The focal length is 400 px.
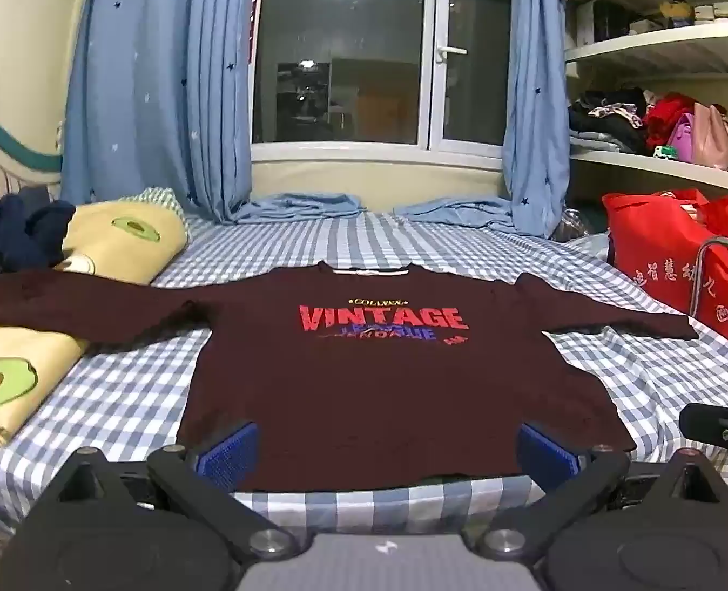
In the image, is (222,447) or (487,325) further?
(487,325)

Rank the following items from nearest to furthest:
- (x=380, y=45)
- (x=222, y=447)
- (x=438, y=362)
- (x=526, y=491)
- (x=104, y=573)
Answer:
1. (x=104, y=573)
2. (x=222, y=447)
3. (x=526, y=491)
4. (x=438, y=362)
5. (x=380, y=45)

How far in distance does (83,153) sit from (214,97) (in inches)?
27.98

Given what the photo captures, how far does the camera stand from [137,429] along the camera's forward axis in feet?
1.265

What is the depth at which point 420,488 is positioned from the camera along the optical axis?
1.116ft

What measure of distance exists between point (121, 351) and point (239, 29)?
53.71 inches

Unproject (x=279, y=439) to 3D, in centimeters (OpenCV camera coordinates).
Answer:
(-8.8, 14.5, 38.6)

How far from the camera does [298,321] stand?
668 mm

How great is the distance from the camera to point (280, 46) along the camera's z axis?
1573 mm

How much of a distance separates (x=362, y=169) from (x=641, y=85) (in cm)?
141.4

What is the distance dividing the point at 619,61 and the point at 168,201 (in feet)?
6.048

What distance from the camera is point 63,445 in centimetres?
33.9

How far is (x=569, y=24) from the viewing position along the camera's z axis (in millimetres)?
1431

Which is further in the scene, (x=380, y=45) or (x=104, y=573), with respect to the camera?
(x=380, y=45)

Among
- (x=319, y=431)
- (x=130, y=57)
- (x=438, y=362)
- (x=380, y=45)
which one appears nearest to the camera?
(x=319, y=431)

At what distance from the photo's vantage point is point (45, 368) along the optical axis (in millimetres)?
423

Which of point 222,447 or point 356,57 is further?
point 356,57

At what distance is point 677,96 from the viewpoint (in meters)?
0.996

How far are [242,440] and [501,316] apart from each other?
650mm

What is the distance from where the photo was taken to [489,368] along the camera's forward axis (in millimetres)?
517

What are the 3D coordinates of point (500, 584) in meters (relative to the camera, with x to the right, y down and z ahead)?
(0.019, 0.042, 0.045)

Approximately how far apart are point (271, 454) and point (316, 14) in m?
1.892

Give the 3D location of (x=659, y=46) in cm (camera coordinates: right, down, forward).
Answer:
(101.2, -92.3, 91.8)
